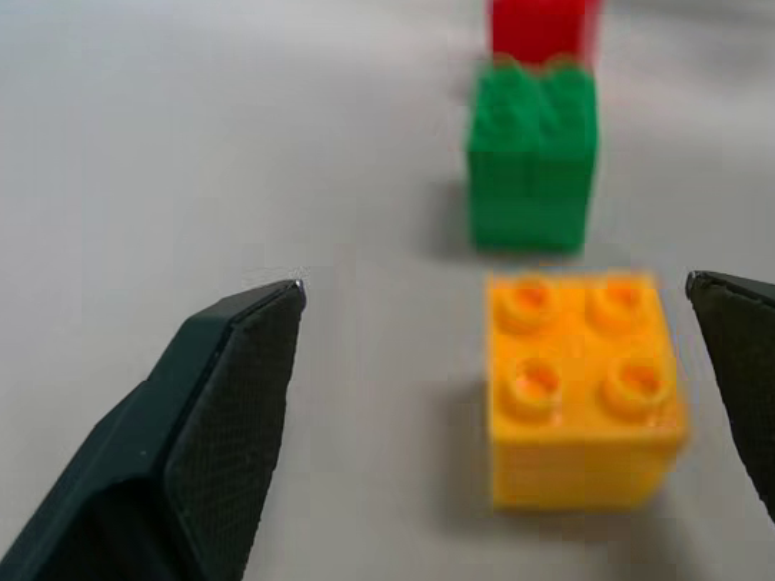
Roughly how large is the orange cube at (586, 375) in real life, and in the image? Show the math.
Physical size ≈ 4.2 cm
Endpoints: (584, 277), (591, 508)
Size in the image = √((591 - 584)² + (508 - 277)²) = 231 px
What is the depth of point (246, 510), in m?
0.073
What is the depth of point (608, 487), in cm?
9.7
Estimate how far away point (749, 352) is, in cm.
8.3
